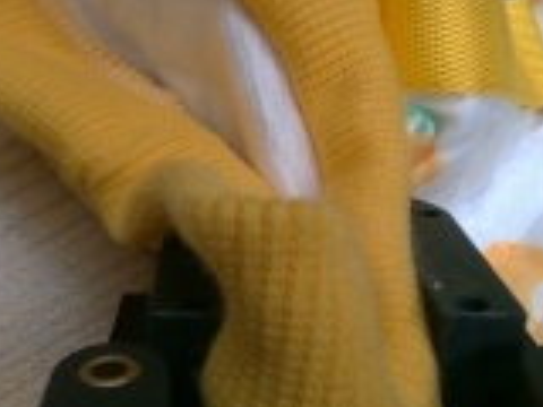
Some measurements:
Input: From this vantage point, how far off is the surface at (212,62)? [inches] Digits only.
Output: 3.5
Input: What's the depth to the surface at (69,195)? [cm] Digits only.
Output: 11.3
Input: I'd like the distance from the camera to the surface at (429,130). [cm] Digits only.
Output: 9.9
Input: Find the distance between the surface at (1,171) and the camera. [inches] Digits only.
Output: 4.4
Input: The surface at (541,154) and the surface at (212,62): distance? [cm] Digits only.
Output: 5.5
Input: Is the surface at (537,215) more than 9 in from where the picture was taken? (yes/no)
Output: No
